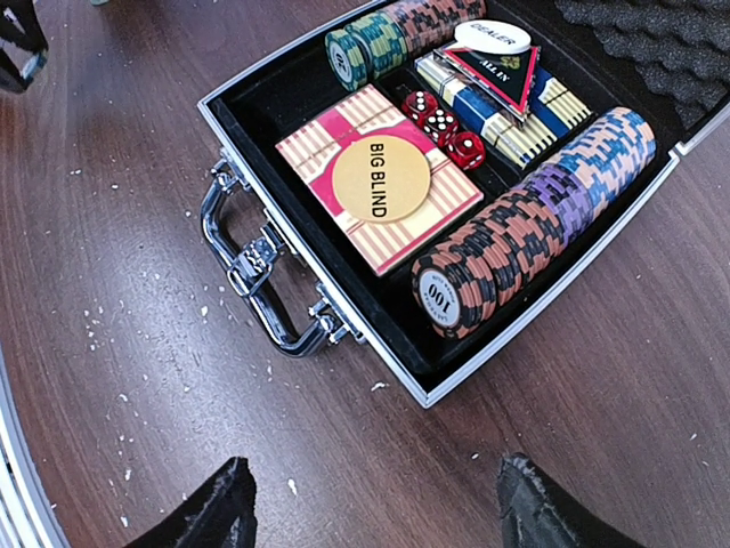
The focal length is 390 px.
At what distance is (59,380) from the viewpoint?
0.192m

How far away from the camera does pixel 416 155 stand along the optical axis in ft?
0.599

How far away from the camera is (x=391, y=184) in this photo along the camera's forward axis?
0.179 metres

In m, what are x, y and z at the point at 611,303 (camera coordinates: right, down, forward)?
(0.134, 0.018, 0.187)

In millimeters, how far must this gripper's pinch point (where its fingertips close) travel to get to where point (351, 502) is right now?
98

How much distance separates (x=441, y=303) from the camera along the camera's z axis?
166 millimetres

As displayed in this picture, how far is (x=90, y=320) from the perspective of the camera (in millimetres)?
201

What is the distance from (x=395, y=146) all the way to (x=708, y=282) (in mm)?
219

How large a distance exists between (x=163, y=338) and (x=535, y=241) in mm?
198

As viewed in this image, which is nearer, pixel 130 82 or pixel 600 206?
pixel 600 206

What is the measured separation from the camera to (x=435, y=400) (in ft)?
0.492

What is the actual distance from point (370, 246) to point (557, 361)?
4.45 inches

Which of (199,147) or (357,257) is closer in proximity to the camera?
(357,257)

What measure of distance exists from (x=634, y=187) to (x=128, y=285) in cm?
29.8

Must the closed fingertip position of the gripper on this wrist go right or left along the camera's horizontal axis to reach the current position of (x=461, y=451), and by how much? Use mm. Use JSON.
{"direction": "right", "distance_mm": 43}

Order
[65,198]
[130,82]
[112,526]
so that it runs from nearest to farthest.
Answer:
[112,526] → [65,198] → [130,82]

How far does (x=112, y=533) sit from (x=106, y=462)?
49 millimetres

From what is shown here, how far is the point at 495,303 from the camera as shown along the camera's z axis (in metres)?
0.157

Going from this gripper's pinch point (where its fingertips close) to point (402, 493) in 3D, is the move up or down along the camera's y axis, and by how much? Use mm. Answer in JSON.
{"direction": "down", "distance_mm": 55}

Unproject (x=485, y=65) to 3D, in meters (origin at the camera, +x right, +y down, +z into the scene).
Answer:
(0.064, -0.114, 0.189)

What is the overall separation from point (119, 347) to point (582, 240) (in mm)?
261

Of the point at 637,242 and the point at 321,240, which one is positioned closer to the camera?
the point at 321,240

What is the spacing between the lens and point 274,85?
0.213 metres

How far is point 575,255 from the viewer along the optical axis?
16.5cm

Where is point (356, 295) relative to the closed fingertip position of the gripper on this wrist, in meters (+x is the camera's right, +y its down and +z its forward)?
(-0.008, -0.045, 0.068)

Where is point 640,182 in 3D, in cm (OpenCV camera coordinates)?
(14.8, -4.9, 17.3)

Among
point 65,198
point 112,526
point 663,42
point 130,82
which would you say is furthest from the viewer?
point 130,82
